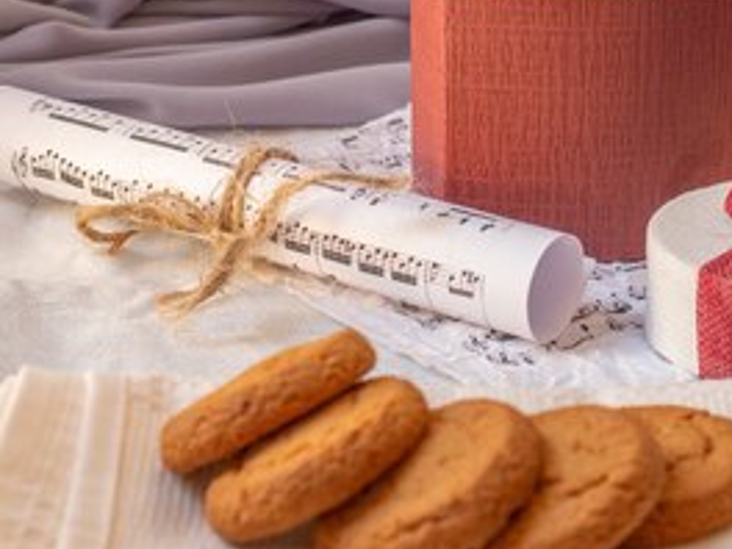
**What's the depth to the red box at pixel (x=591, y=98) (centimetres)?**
108.2

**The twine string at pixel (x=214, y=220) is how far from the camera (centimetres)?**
109.0

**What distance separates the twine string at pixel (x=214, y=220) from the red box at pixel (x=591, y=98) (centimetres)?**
12.5

